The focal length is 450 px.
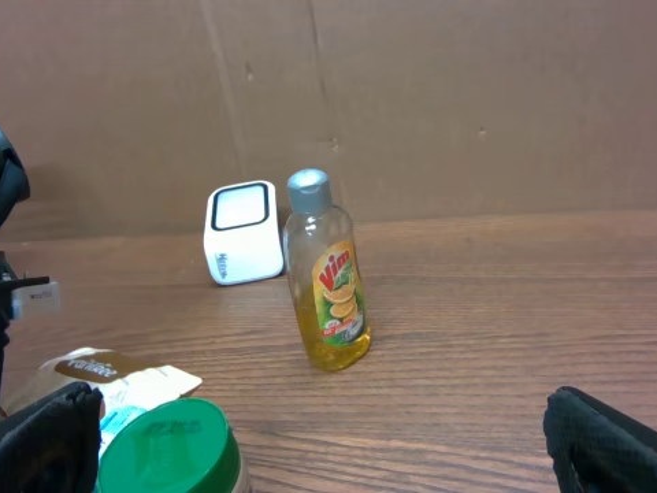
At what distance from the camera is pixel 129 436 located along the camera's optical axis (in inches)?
9.13

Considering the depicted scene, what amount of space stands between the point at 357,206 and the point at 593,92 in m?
0.316

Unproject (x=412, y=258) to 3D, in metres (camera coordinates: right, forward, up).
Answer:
(0.099, 0.523, -0.014)

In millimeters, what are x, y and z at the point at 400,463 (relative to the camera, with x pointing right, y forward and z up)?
(46, 284, -139)

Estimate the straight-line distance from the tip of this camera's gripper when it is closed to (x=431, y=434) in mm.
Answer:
234

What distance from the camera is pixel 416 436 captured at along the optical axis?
301 millimetres

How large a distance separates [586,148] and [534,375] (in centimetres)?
32.8

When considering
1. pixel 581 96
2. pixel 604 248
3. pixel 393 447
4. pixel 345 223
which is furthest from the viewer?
pixel 581 96

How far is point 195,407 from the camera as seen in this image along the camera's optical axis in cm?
24.2

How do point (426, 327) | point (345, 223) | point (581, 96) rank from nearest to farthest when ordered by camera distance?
1. point (345, 223)
2. point (426, 327)
3. point (581, 96)

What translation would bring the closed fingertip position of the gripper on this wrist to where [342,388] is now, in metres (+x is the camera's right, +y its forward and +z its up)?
(0.010, 0.258, -0.078)

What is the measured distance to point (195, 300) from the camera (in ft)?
1.699

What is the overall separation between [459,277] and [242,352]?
23.4 cm

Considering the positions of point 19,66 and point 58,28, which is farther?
point 19,66

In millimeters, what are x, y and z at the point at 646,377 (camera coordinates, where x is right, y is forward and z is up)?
(226, 310, -93)

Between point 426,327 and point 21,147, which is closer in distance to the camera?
point 426,327

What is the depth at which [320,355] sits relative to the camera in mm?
367

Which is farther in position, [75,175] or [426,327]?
[75,175]

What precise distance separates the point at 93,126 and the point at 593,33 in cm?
68.8

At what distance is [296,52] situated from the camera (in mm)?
560

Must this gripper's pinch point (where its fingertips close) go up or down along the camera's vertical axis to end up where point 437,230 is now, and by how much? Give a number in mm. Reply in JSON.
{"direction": "up", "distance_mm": 55}

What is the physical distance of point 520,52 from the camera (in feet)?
1.633

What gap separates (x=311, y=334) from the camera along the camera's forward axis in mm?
364

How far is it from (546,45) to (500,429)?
0.417 metres

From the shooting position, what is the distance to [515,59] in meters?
0.502

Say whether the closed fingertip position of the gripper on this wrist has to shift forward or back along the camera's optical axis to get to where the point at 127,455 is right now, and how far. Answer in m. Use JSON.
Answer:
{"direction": "forward", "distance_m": 0.125}

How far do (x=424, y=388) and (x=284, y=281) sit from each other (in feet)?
0.777
